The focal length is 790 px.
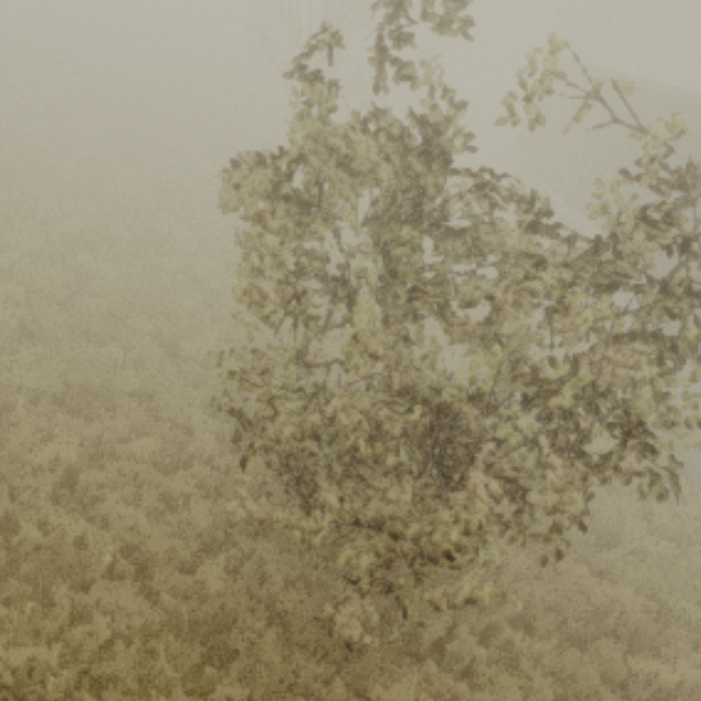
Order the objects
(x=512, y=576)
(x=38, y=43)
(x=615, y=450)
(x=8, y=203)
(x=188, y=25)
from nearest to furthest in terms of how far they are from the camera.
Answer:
(x=615, y=450), (x=512, y=576), (x=8, y=203), (x=38, y=43), (x=188, y=25)

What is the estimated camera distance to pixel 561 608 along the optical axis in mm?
9612

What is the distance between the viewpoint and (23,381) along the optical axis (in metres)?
10.1

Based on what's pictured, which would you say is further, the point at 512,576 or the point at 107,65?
the point at 107,65

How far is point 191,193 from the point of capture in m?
20.8

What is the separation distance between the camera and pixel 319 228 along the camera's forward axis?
6.85m

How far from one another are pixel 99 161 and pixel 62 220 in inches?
205

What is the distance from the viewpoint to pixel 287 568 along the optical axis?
27.8ft

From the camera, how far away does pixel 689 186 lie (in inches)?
281

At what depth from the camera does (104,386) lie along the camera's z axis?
1059cm

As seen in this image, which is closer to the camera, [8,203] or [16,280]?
[16,280]

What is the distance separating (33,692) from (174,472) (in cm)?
426

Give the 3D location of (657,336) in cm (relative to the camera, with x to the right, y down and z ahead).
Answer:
(236, -3, 691)

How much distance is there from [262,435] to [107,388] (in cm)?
454

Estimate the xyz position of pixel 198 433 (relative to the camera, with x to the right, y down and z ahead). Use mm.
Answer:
(-2036, 1109, 10250)

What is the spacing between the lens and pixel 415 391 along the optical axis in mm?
7420

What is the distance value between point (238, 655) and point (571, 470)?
11.7 feet

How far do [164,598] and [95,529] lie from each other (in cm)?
103

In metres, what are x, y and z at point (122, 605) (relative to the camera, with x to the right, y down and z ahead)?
(-2.20, 2.46, 7.09)

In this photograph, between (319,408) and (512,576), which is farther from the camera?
(512,576)

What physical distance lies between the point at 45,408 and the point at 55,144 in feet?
47.4

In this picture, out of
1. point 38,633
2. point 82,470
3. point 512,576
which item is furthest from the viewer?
point 512,576
